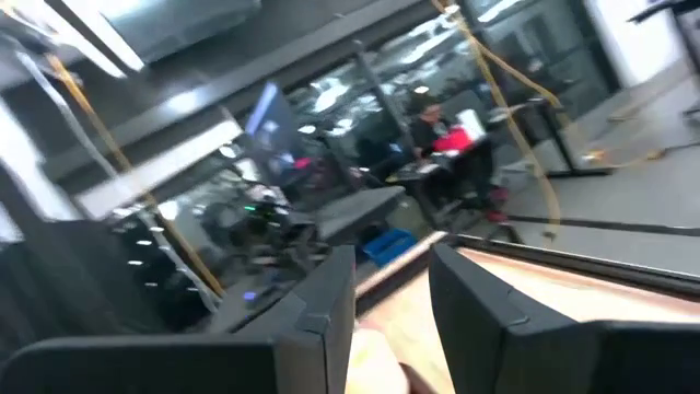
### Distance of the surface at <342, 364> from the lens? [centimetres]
Looks like 7.7 centimetres.

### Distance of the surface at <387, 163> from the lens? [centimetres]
Looks like 326.9 centimetres.

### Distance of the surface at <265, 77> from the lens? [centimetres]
Looks like 329.4 centimetres.

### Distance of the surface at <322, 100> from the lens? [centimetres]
Looks like 339.3 centimetres.

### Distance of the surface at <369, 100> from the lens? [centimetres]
Looks like 344.6 centimetres.

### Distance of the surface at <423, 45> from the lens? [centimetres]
Looks like 350.0 centimetres.

